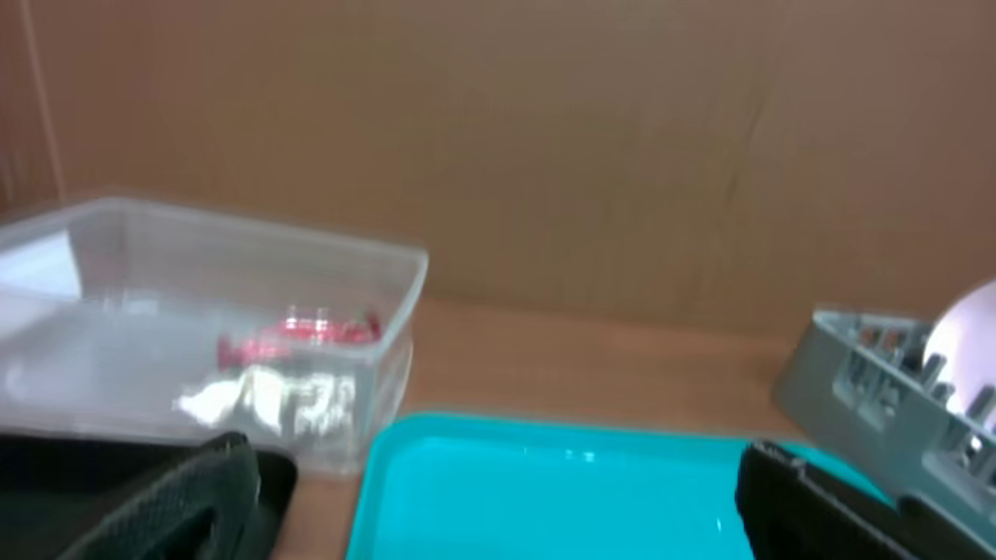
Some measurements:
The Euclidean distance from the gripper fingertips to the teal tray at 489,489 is 291 millimetres.
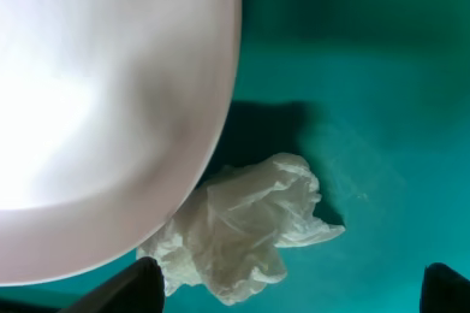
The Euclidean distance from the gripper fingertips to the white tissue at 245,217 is 19 millimetres.
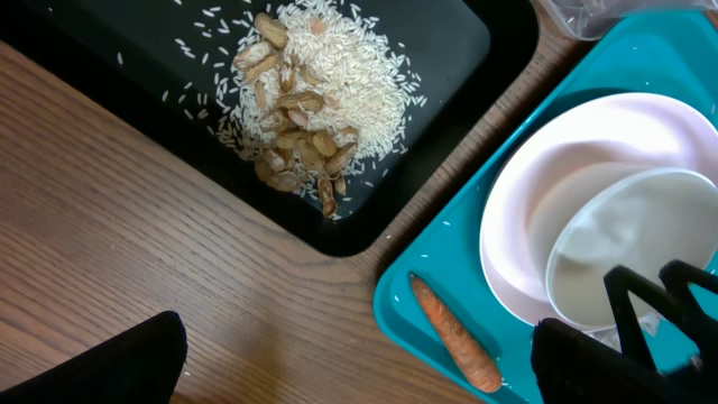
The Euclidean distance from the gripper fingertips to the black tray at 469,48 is 205 millimetres.
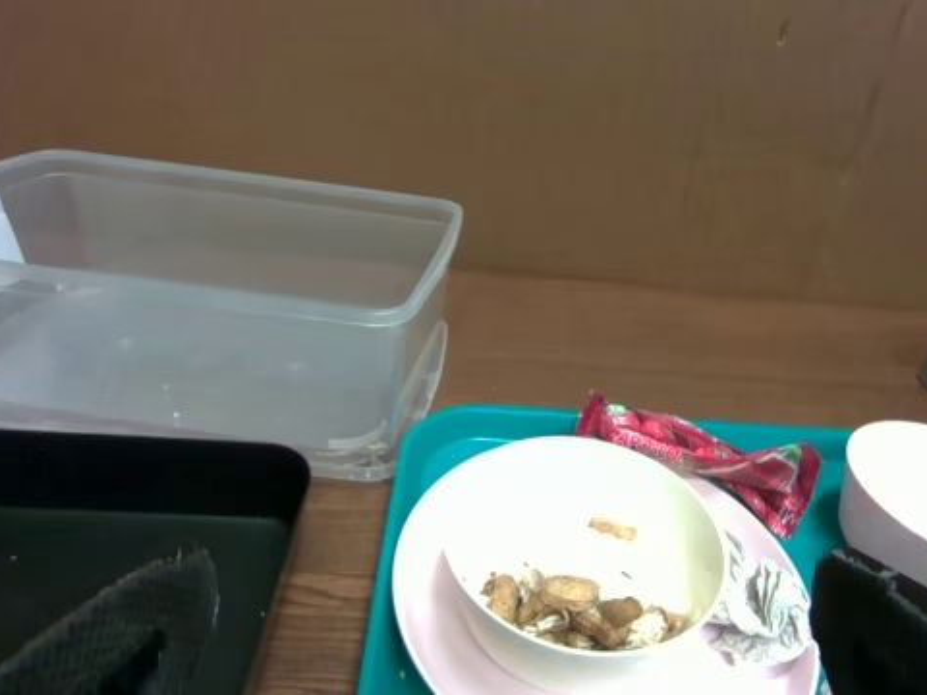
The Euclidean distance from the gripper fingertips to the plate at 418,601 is 186 millimetres.
